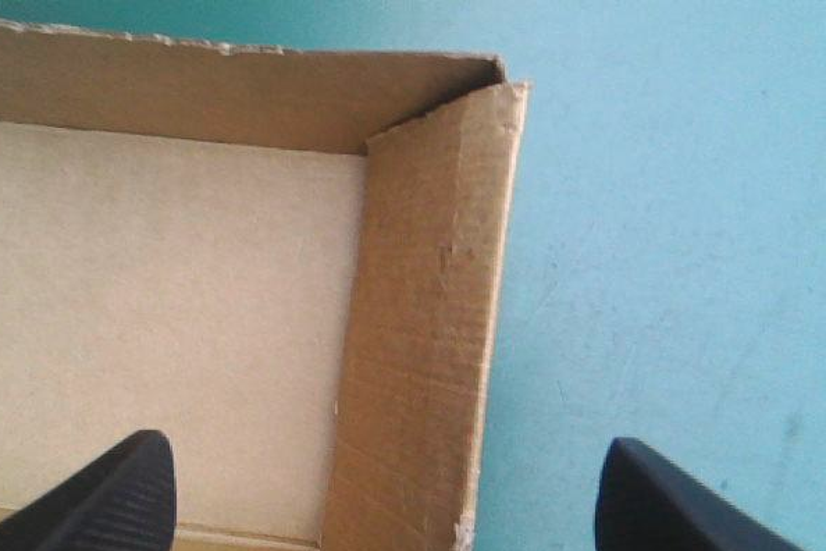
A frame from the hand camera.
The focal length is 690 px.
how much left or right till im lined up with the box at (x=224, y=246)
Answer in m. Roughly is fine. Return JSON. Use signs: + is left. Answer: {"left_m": 0.07}
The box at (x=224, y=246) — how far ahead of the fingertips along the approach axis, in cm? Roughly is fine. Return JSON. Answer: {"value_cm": 19}
